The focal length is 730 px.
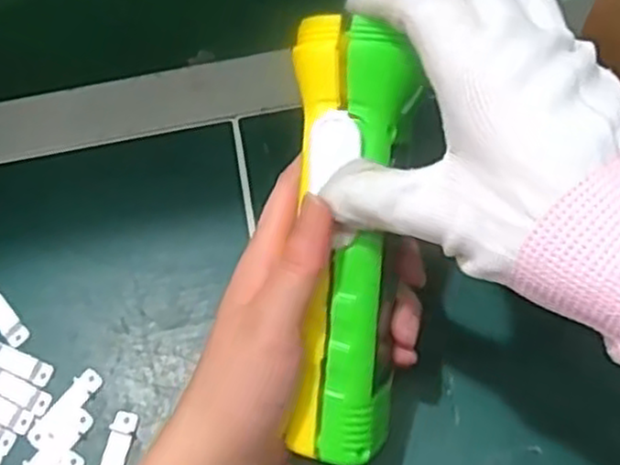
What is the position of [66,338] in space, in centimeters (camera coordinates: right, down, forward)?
(-11.4, 4.7, 34.7)

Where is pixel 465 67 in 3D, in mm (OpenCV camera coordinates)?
(47, -52, 222)

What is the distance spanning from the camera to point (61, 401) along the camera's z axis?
0.331 m

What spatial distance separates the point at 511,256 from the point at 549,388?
13.1 centimetres

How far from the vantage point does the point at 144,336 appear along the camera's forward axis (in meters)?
0.344

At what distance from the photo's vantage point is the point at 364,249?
0.272 m

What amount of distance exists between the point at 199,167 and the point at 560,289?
21.7 cm

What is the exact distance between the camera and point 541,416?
12.72 inches

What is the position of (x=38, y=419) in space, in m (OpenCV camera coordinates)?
(-0.118, 0.078, 0.327)

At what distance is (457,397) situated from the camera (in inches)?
12.78

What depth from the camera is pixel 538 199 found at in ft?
0.692

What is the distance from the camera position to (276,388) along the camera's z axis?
26.5 cm

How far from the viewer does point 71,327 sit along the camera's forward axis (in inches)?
13.74

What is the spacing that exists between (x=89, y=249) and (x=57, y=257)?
16 mm

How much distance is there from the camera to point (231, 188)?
0.374 meters
